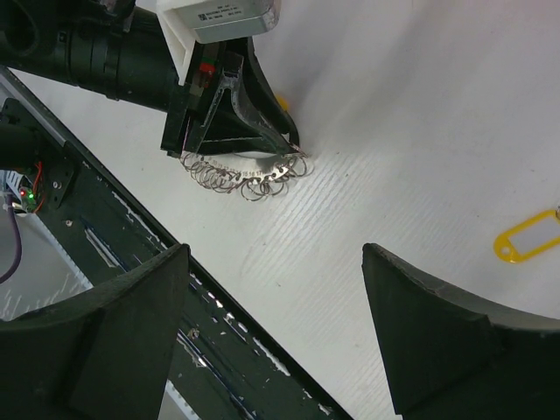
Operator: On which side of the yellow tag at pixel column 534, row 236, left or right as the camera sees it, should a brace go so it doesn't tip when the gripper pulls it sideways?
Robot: left
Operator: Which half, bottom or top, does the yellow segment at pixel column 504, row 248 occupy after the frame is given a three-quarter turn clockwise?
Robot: top
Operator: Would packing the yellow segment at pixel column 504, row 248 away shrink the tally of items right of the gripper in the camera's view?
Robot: yes
